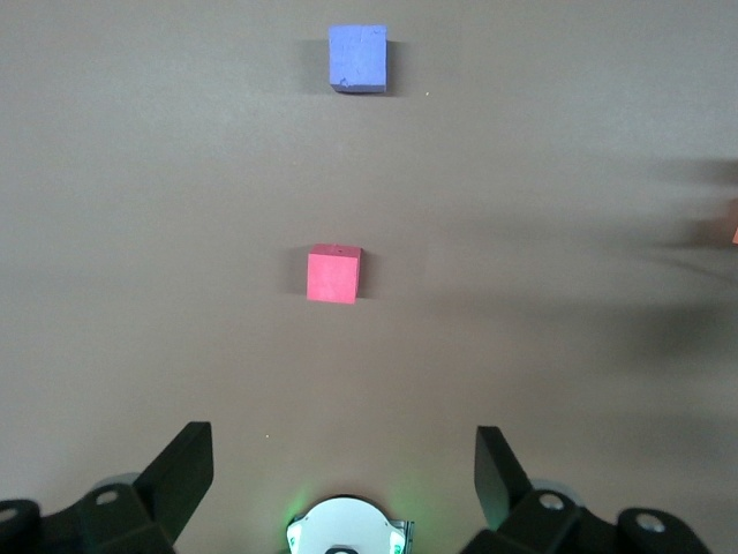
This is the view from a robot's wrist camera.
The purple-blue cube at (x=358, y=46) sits 47 centimeters from the camera.
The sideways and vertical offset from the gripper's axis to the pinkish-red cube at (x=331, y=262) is 4 centimeters to the left and 5 centimeters up.
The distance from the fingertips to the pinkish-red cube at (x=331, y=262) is 39 centimeters.
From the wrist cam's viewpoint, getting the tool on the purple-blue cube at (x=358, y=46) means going up.
